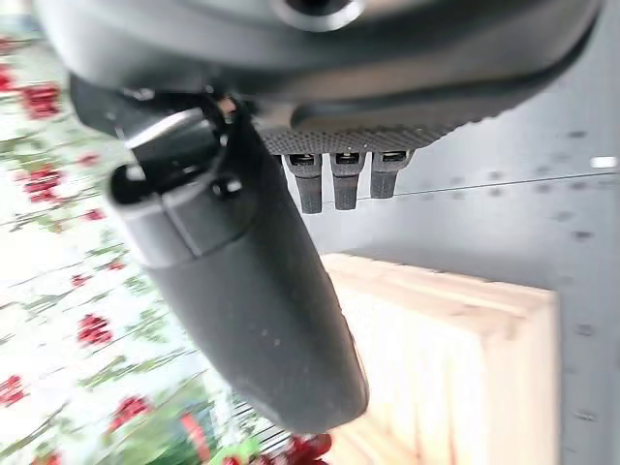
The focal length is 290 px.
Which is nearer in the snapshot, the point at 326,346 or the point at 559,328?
the point at 326,346

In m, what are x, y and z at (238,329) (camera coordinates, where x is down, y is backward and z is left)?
(0.019, -0.064, 0.015)

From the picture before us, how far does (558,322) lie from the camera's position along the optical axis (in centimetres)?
26.7

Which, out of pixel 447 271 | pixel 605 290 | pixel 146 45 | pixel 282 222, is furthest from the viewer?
pixel 447 271

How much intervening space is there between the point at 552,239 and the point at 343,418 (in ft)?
0.906

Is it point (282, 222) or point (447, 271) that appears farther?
point (447, 271)

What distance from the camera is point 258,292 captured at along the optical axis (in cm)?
6.1

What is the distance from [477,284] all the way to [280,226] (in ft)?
1.079

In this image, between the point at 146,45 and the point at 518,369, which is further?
the point at 518,369

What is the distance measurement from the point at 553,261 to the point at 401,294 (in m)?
0.150

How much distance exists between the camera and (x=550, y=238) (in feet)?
0.852

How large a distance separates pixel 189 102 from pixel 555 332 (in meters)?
0.351

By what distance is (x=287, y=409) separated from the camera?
0.076m

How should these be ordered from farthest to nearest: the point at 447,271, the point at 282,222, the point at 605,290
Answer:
the point at 447,271
the point at 605,290
the point at 282,222

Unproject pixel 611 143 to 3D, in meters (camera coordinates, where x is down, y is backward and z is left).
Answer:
(-0.073, -0.215, -0.226)

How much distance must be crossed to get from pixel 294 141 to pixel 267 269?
0.122ft

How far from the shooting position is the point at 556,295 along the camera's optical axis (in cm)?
26.5

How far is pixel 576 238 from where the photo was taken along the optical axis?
0.799 ft

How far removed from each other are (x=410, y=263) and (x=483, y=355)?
181mm

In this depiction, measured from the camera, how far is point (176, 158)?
0.178 feet

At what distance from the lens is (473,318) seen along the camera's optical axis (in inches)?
10.83

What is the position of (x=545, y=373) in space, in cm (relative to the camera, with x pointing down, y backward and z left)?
(12.5, -27.3, -22.3)

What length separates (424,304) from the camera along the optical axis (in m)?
0.320
